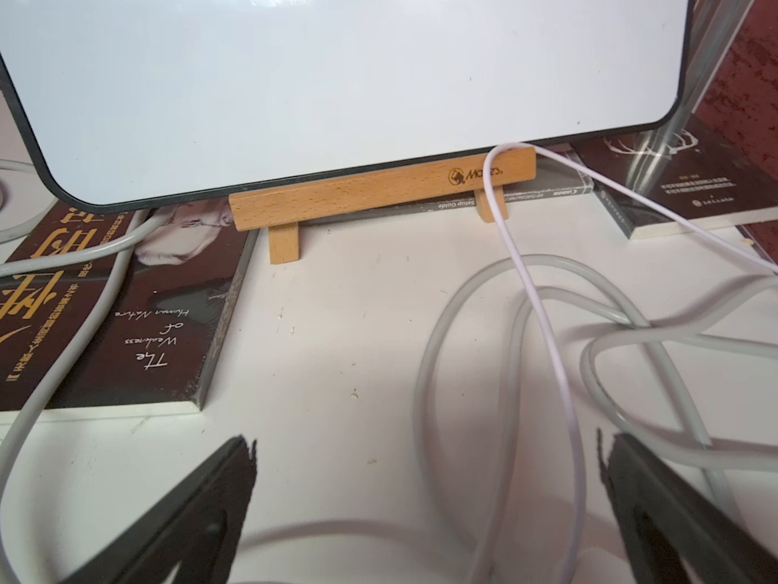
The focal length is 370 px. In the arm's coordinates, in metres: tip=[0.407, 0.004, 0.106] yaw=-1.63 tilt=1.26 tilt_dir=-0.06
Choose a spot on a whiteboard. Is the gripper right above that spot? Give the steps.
Whiteboard: at (331, 48)
Spot straight below the gripper: (425, 534)
Gap right in the image ~ -0.055 m
Gap up in the image ~ 0.194 m
Image right, in the arm's axes = (cos(yaw), sin(yaw)) = (cos(-1.63), sin(-1.63)) = (-0.059, -0.998)
Image up, in the arm's axes = (-sin(yaw), cos(yaw)) = (0.998, -0.059)
Move = gap right * image right + gap up * image up = -0.055 * (-0.059, -0.998) + 0.194 * (0.998, -0.059) = (0.197, 0.043) m
Target = tip + move = (0.407, 0.004) + (0.197, 0.043) = (0.604, 0.047) m
Distance to move = sqrt(0.197**2 + 0.043**2) = 0.202 m
Lined up (within 0.02 m)? 0.202 >= 0.02, so no
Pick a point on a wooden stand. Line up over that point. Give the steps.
Wooden stand: at (376, 190)
Spot straight below the gripper: (425, 534)
Gap right in the image ~ -0.031 m
Gap up in the image ~ 0.154 m
Image right, in the arm's axes = (cos(yaw), sin(yaw)) = (cos(-1.63), sin(-1.63)) = (-0.059, -0.998)
Image up, in the arm's axes = (-sin(yaw), cos(yaw)) = (0.998, -0.059)
Move = gap right * image right + gap up * image up = -0.031 * (-0.059, -0.998) + 0.154 * (0.998, -0.059) = (0.156, 0.022) m
Target = tip + move = (0.407, 0.004) + (0.156, 0.022) = (0.563, 0.026) m
Distance to move = sqrt(0.156**2 + 0.022**2) = 0.158 m
Lined up before moving (within 0.02 m)? 0.158 >= 0.02, so no
